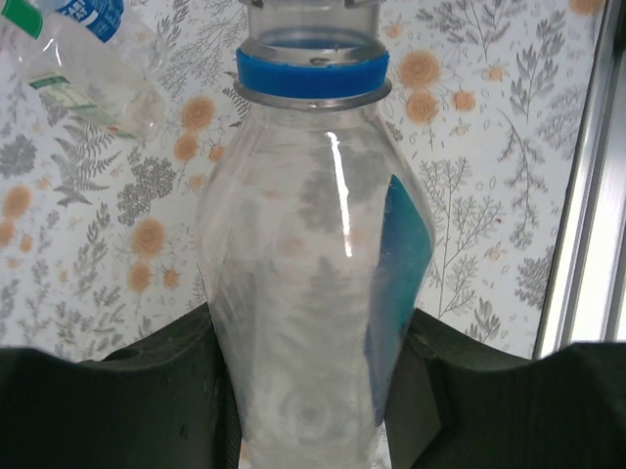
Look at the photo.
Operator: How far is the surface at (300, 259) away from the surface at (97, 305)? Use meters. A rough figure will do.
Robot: 0.41 m
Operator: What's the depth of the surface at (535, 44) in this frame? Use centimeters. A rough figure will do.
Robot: 35 cm
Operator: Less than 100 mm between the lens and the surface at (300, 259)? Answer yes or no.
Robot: yes
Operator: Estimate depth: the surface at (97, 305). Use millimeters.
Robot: 407 mm
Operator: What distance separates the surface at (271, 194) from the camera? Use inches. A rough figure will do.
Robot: 3 in
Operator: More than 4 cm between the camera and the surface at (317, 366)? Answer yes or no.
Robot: yes
